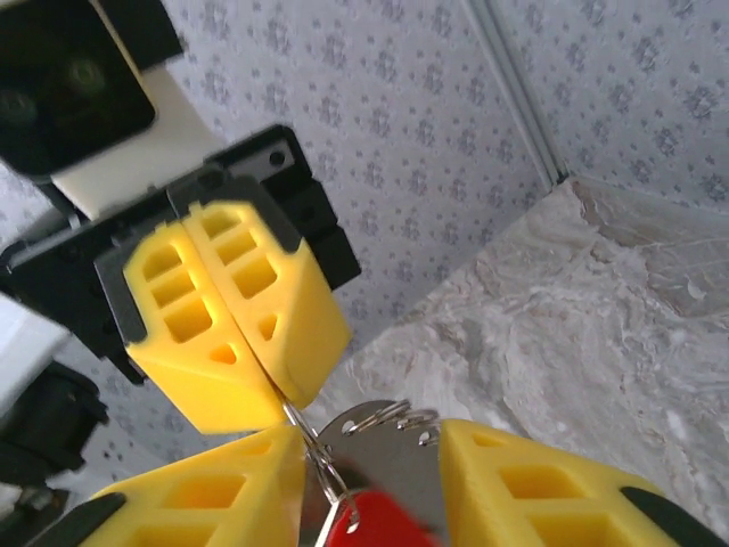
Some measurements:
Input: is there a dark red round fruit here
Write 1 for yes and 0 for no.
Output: 0
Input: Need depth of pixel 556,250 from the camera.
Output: I'd estimate 72.3 cm.
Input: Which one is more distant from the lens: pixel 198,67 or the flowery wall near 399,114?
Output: the flowery wall near 399,114
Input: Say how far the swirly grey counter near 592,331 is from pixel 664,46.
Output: Looks like 35.0 cm.
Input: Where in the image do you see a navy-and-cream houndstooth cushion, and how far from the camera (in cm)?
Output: This photo doesn't show any navy-and-cream houndstooth cushion.
